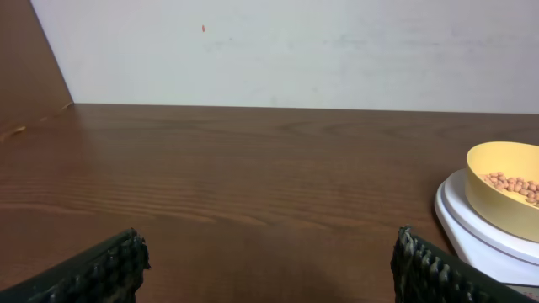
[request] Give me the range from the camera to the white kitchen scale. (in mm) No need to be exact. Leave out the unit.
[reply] 247
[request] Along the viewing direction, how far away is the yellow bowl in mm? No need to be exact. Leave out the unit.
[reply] 241
